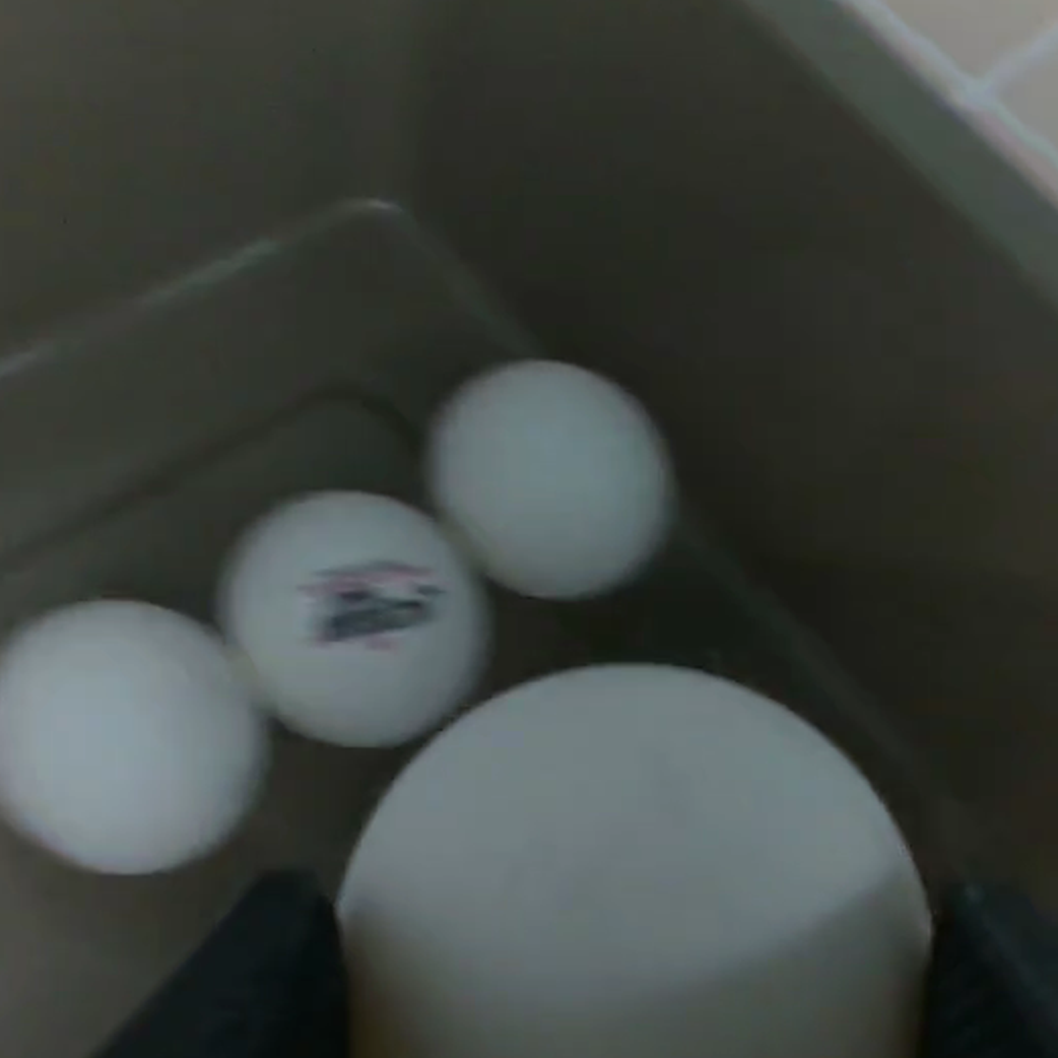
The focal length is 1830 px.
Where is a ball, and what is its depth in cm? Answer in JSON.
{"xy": [549, 461], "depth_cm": 30.3}
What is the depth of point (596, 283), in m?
0.33
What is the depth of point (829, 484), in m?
0.31
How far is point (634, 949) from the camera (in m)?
0.11
